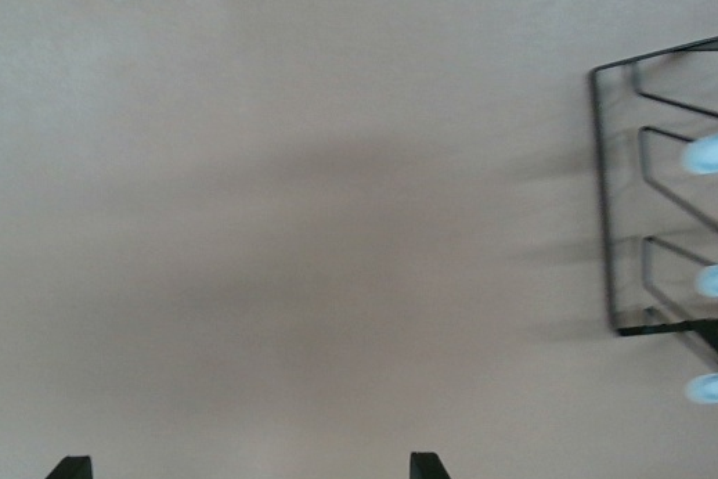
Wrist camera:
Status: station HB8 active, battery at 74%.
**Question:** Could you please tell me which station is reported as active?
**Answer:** HB8

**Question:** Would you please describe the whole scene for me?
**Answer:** The view shows a mostly bare, plain greyish-beige surface with soft shadows across it. At the right edge, partly out of view, is a dark wire rack with pale blue rounded tips. Two dark gripper fingertips show at the bottom edge.

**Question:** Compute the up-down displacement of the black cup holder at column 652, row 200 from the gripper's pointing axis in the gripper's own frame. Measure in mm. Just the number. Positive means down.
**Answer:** -87

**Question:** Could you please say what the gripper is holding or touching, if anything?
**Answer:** Nothing that can be seen

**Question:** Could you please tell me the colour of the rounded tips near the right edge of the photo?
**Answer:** Light blue

